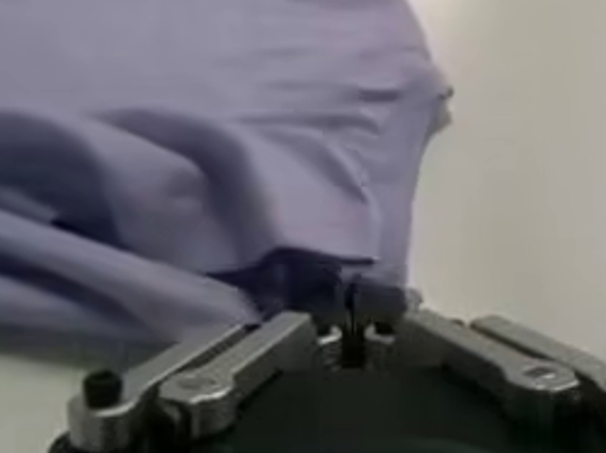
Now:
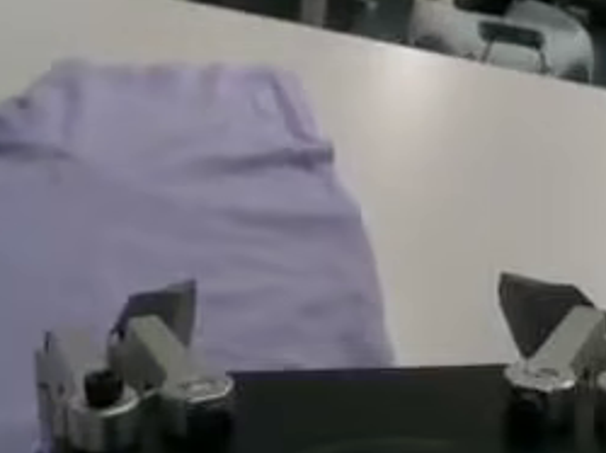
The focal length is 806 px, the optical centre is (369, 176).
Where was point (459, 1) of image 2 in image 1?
out of view
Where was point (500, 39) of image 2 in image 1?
out of view
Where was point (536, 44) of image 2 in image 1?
out of view
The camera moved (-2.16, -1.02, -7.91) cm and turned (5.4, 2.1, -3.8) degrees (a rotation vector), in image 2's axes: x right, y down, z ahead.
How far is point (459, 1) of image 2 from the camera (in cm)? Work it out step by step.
Same point in image 1: out of view, so can't triangulate
Depth by eye ≈ 243.0 cm
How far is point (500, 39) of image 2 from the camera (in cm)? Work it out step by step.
Same point in image 1: out of view, so can't triangulate
Depth by eye ≈ 223.5 cm
